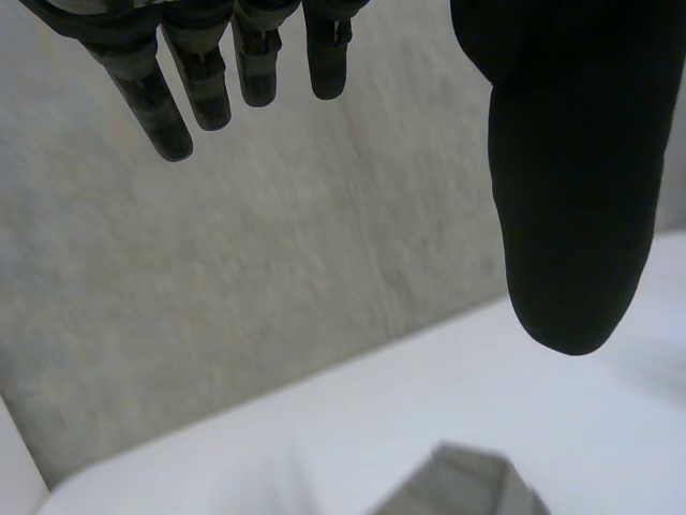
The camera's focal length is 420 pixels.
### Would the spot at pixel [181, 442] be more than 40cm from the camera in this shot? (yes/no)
Yes

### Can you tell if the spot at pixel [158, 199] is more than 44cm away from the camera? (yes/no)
Yes

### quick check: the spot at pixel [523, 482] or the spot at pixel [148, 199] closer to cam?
The spot at pixel [523, 482]

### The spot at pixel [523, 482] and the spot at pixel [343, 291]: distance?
38.4cm

